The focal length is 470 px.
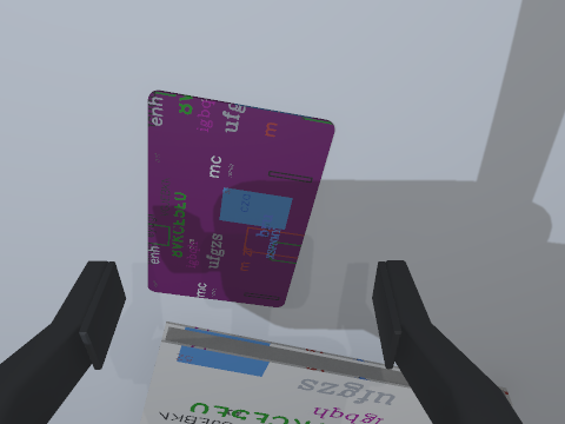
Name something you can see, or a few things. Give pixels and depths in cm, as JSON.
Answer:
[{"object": "card", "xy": [228, 197], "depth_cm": 15.4}]

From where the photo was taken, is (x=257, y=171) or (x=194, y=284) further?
(x=194, y=284)

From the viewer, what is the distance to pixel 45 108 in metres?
0.136

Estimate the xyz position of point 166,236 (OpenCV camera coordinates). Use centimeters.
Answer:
(-4.1, 0.8, 16.6)

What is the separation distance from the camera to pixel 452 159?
14.5cm

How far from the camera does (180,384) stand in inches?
8.32

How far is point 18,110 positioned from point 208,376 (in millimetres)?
131

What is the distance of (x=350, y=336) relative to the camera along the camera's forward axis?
0.668 ft

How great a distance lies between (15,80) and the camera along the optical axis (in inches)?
5.14

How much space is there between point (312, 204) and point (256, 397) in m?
0.110

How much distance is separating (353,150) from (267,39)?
0.042 metres

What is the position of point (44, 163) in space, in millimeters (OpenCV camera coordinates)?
(-74, -15, 148)

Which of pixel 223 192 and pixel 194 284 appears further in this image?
pixel 194 284

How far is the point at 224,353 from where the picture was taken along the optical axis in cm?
19.6

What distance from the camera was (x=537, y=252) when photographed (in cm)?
17.0

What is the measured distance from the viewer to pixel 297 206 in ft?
0.514
